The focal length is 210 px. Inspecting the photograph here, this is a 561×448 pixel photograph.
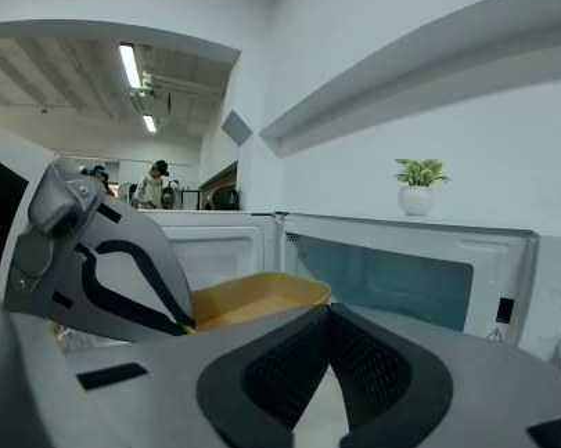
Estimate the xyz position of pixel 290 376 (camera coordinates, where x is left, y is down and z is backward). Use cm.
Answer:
(-0.1, 7.0, -8.7)

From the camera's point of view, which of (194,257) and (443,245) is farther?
(194,257)

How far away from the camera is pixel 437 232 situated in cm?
15.3

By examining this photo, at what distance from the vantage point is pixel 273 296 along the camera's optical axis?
9.64 inches

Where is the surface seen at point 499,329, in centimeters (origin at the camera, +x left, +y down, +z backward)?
(-17.1, 9.6, -10.5)

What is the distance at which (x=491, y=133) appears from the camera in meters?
0.31

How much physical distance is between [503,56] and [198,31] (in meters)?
1.79

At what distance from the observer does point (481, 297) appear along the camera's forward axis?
0.395 ft

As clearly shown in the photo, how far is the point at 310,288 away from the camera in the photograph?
217mm

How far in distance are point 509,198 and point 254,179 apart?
1.30m

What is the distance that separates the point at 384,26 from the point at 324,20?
1.444 ft

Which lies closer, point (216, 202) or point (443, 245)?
point (443, 245)

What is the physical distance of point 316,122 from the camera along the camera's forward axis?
0.99 meters

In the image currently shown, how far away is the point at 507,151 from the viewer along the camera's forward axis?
0.925 ft

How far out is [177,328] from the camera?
0.16m

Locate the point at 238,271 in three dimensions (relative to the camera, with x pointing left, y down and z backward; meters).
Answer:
(0.069, 0.078, -0.349)

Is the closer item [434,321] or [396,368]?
[396,368]

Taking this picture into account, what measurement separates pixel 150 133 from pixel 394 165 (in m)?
5.92

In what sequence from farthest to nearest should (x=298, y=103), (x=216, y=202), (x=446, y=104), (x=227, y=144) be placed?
(x=227, y=144) → (x=216, y=202) → (x=298, y=103) → (x=446, y=104)

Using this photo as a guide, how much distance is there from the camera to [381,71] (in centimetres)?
52.1

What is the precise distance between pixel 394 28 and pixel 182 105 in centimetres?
476.4

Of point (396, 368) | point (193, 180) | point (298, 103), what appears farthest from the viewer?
point (193, 180)

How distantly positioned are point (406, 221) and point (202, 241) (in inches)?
10.88
